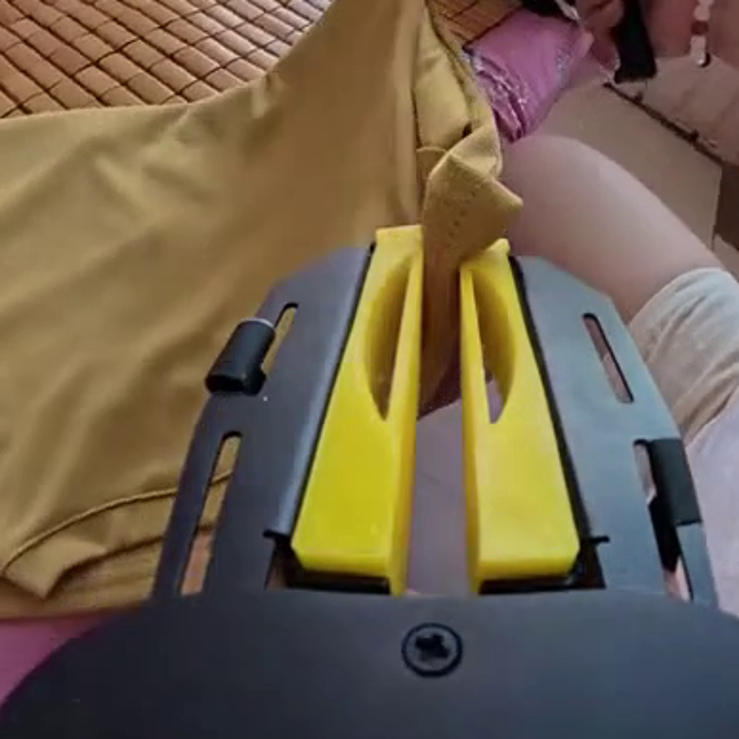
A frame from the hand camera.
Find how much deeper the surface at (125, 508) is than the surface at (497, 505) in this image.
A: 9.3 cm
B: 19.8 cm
B: 19.8 cm
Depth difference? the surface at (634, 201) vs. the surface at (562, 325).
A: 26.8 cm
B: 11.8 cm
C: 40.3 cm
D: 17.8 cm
A: 26.8 cm
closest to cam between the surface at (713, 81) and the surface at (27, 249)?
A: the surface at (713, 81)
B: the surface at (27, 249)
B: the surface at (27, 249)
